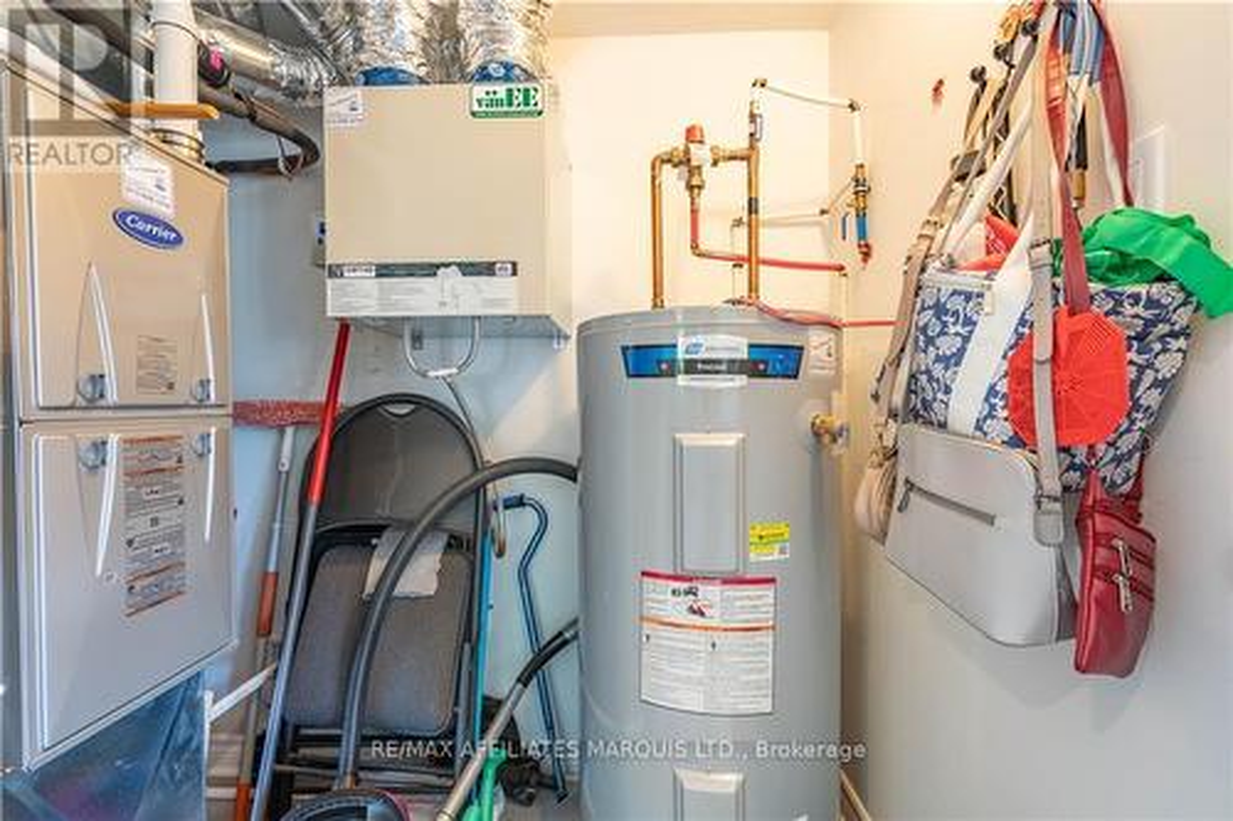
Prompt: Could you tell me how long the red handbag @ (1113, 578) is in the real world, in inches?
Response: 10.2 inches

Prompt: How much length does the copper pipe @ (753, 205) have, in inches?
Response: 15.9 inches

Prompt: Which is closest to the camera between the red handbag @ (1113, 578) and the bag handle @ (930, 237)?
Response: the red handbag

